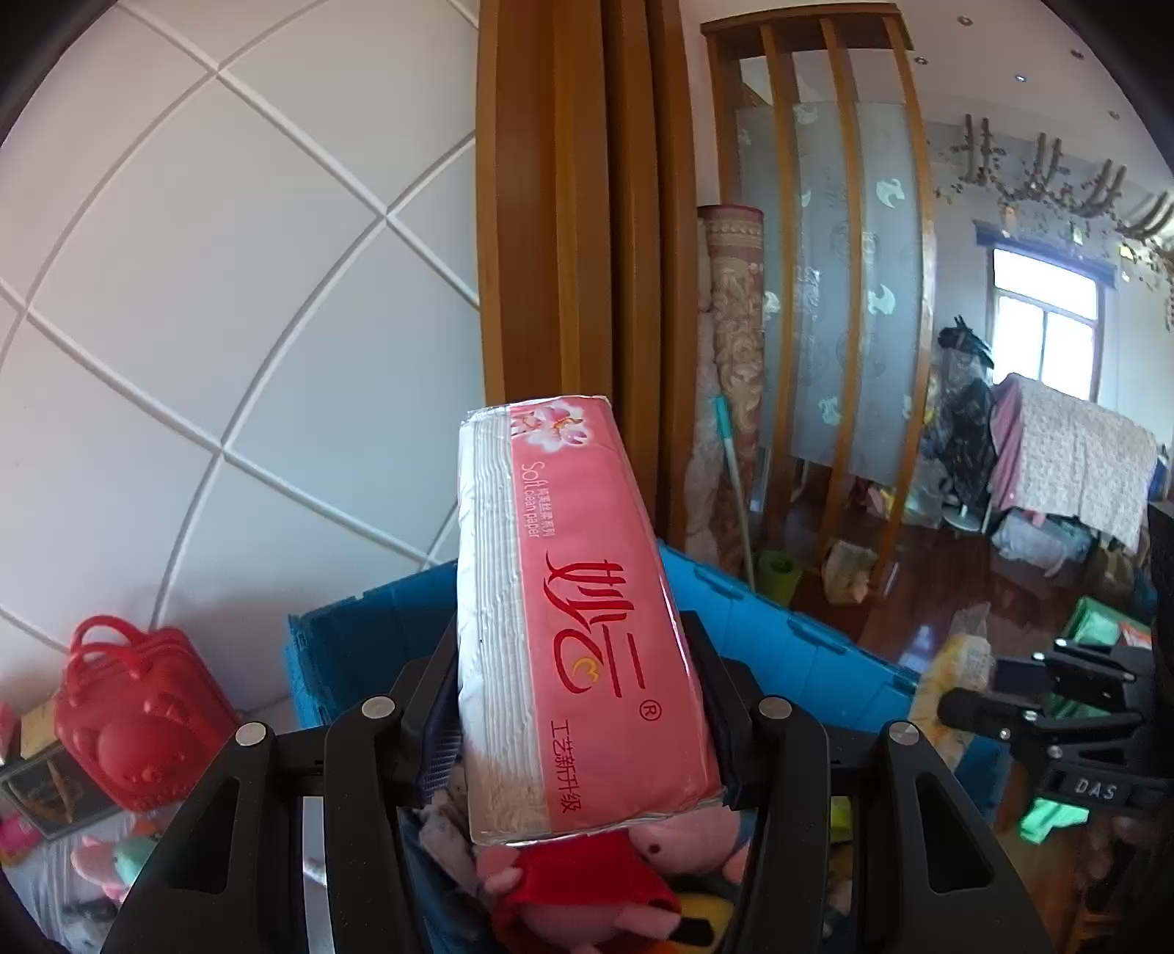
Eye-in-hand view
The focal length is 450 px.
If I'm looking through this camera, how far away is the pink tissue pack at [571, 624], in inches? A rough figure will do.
~3 in
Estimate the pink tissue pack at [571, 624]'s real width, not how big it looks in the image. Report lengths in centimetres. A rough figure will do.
~4 cm
